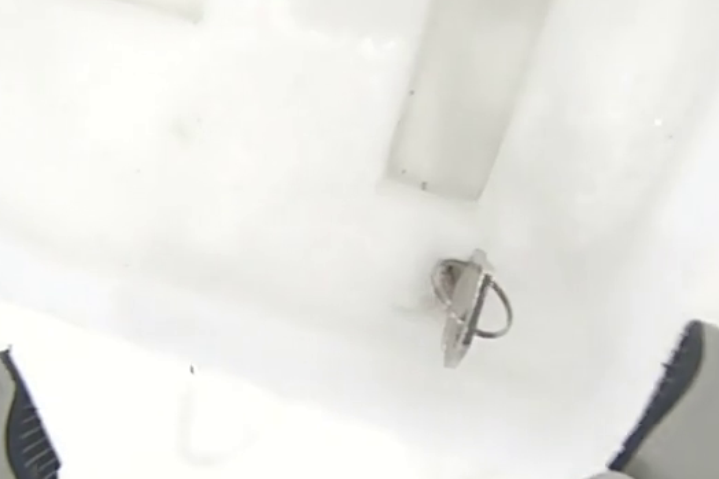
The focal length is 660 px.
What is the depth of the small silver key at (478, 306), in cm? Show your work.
Physical size ≈ 1.6 cm
Opposite edges: (443, 312), (509, 302)
Apparent size = √((509 - 443)² + (312 - 302)²) = 67 px
Distance = focal length × physical size / apparent size = 660 × 1.6 / 67 = 15.8 cm
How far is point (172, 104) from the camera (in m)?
0.154
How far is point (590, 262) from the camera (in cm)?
14.3
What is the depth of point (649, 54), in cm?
12.5
